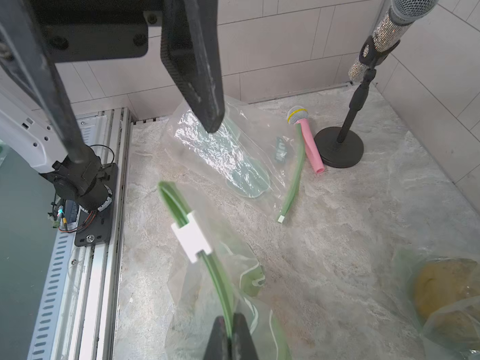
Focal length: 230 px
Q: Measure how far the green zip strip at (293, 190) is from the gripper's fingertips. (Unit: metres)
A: 0.439
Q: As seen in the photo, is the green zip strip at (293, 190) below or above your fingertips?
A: above
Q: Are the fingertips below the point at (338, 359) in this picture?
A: no
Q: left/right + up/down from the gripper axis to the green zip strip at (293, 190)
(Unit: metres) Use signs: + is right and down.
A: (0.141, 0.130)
